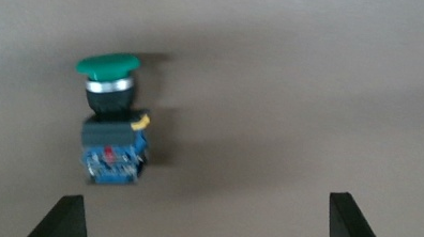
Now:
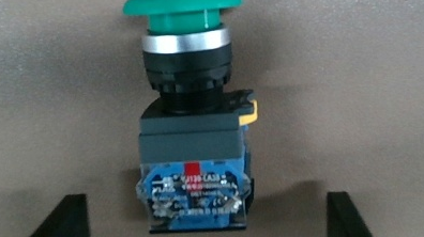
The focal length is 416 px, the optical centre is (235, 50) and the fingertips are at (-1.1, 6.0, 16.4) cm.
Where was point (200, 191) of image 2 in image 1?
[112, 163]
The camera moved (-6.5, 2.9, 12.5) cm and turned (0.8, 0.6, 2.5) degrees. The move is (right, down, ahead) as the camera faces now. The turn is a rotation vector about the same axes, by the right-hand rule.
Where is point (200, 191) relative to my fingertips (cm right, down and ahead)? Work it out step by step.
Same point in image 1: (112, 163)
Lens distortion: small
With the camera's turn undone = (112, 163) rotated by (-0.8, -0.6, -2.5) degrees = (112, 175)
Parallax in x = 112 - 200 = -88 px
Pixels from centre = 112 - 235 = -123 px
Depth = (focal length * move right - pixels from centre * move ahead) / parallax = (416 * (-6.5) - (-123) * 12.5) / (-88) = (-2704 - (-1537.5)) / (-88) = -1166.5 / (-88) = 13.3 cm
Right of the camera = (x - centre x) * depth / focal length = (200 - 235) * 13.3 / 416 = -1.1 cm
Down from the camera = (y - centre y) * depth / focal length = (191 - 50) * 13.3 / 416 = 4.5 cm
Offset = (right, down, depth) - fingertips = (-1.1, 4.5, 13.3) - (-1.1, 6.0, 16.4) = (0.0, -1.5, -3.1) cm
If I closed now, would that point be between the fingertips? no
